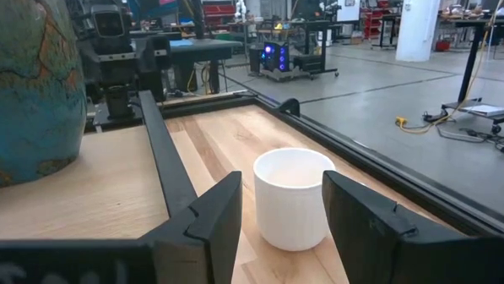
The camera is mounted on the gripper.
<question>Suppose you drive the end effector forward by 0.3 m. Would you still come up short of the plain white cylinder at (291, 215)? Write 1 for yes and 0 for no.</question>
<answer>0</answer>
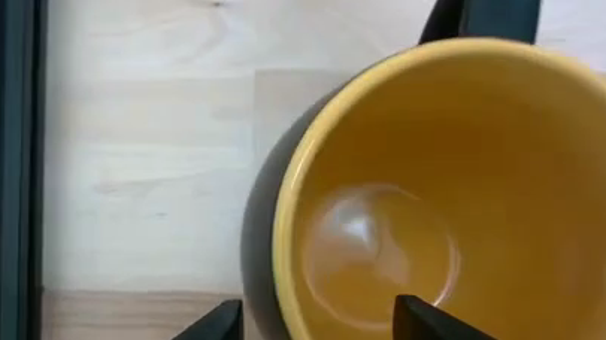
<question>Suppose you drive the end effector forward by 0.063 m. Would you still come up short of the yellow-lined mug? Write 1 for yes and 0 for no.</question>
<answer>0</answer>
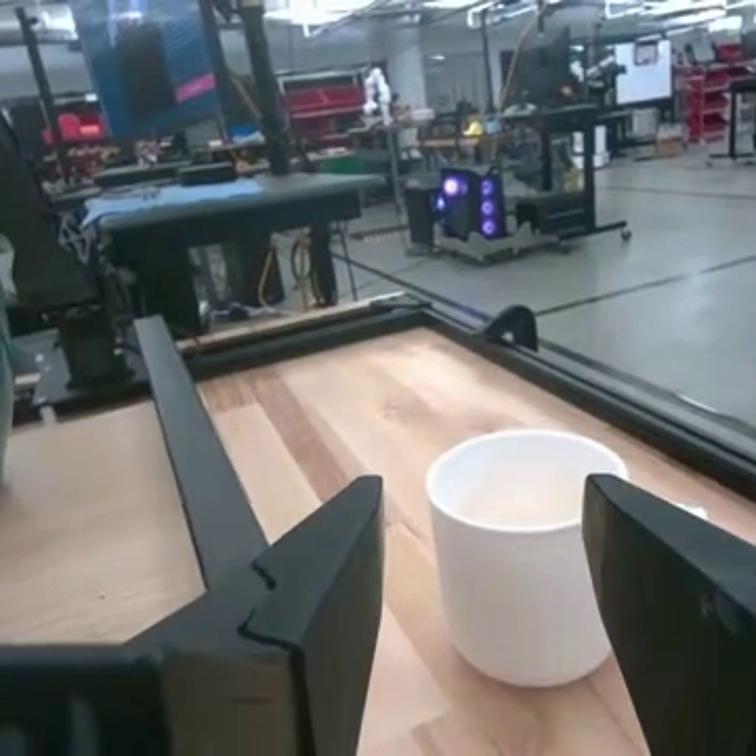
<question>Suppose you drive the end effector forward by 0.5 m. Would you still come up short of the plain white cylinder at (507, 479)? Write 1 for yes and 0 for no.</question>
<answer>0</answer>
